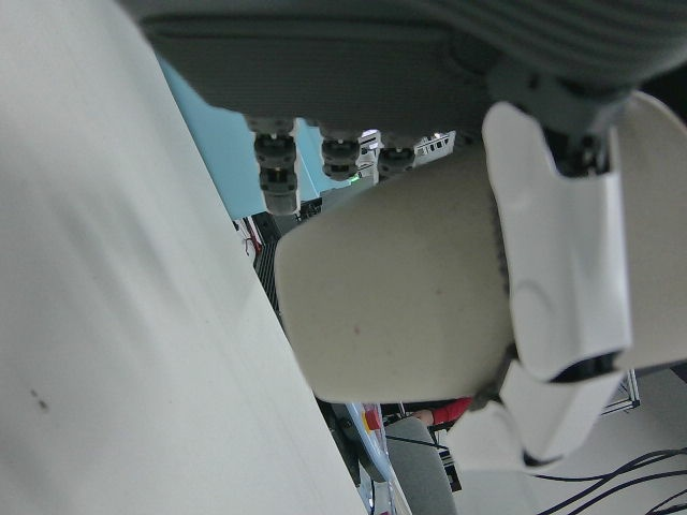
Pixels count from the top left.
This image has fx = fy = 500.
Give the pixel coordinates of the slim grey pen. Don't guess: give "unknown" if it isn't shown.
unknown

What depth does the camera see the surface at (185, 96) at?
440mm

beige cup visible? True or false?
true

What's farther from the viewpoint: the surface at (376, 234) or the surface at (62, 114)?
the surface at (62, 114)

